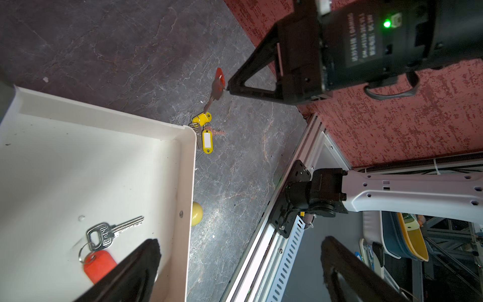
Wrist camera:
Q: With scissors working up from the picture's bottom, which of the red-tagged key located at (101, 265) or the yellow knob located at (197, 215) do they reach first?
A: the red-tagged key
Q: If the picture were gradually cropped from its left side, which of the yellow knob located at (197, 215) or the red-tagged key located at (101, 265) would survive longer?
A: the yellow knob
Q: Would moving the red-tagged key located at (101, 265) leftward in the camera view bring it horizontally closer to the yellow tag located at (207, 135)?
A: no
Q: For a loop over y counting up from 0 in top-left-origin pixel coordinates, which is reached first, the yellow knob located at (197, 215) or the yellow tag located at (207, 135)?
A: the yellow tag
